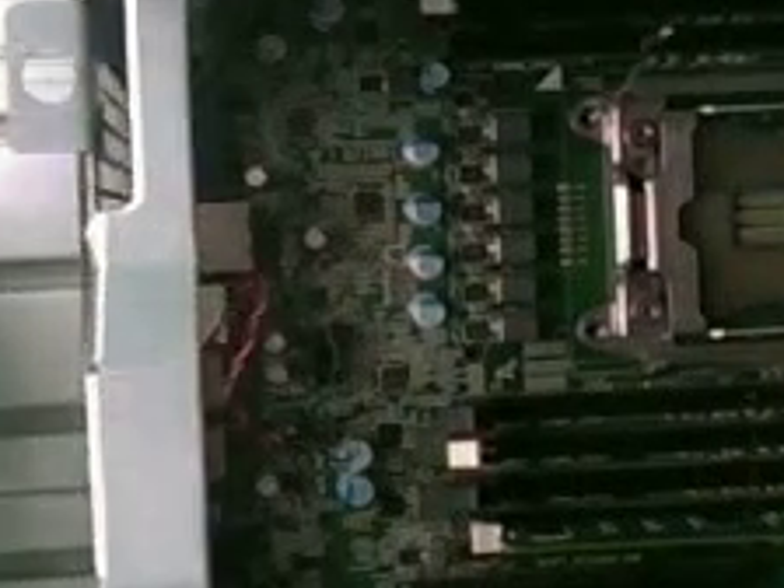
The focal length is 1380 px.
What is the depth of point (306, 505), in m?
0.362
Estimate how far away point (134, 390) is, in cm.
20.9
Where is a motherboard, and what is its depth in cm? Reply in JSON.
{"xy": [747, 337], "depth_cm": 36.1}
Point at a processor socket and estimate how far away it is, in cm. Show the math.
Position in the image: (771, 190)
Endpoints: (759, 75), (759, 355)
Apparent size = 355 - 75 = 280 px
Actual size ~ 7.4 cm
Depth = focal length * actual size / apparent size = 1380 * 7.4 / 280 = 36.5 cm
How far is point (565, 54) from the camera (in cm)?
36.0
